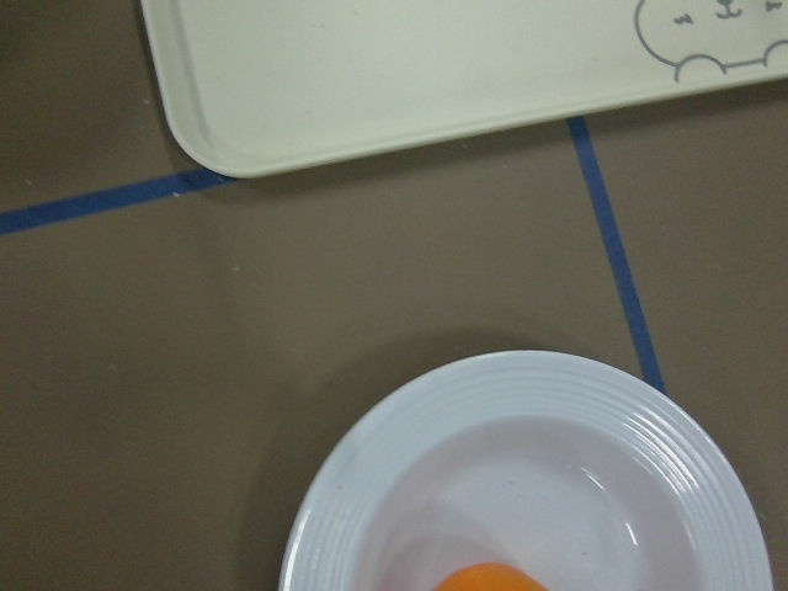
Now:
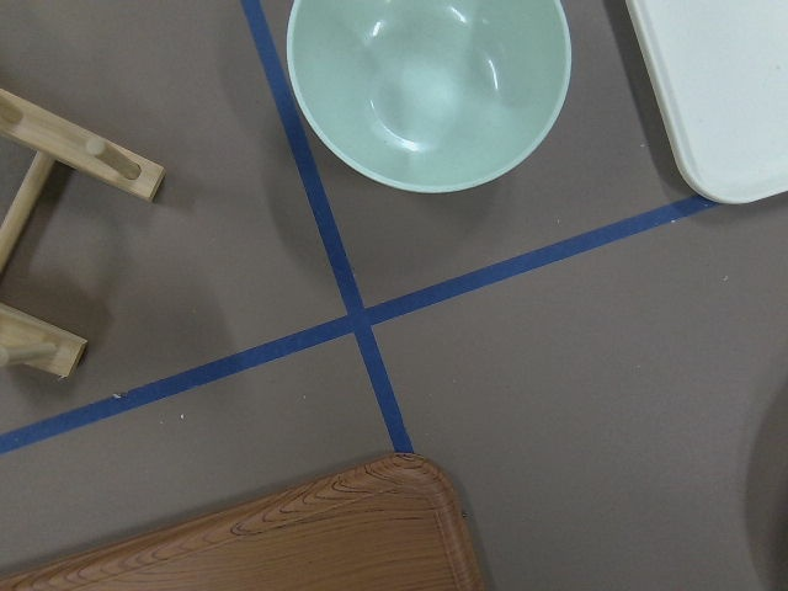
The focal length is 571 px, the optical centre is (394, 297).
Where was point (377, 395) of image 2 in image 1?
out of view
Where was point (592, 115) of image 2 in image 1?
[89, 63]
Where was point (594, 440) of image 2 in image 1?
[39, 453]
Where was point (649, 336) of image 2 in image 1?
[128, 330]
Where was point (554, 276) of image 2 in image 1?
[15, 248]
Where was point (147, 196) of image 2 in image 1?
out of view
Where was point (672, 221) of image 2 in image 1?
[176, 194]
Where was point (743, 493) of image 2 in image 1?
[228, 532]
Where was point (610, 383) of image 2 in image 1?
[69, 384]
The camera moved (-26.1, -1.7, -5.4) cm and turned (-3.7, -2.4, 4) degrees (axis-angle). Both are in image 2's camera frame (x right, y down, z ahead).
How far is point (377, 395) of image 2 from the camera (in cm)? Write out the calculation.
Same point in image 1: out of view, so can't triangulate
Depth: about 32.0 cm
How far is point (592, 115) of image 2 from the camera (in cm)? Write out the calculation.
Same point in image 1: (89, 63)
Lens distortion: small
Corrected for the turn = (89, 63) rotated by (3.7, 2.4, -4) degrees = (94, 46)
Shift in x = 94 - 592 = -498 px
Pixels from centre = 94 - 394 = -300 px
Depth = (focal length * move right - pixels from centre * move ahead) / shift = (571 * (-26.1) - (-300) * (-5.4)) / (-498) = (-14903.1 - 1620) / (-498) = -16523.1 / (-498) = 33.2 cm
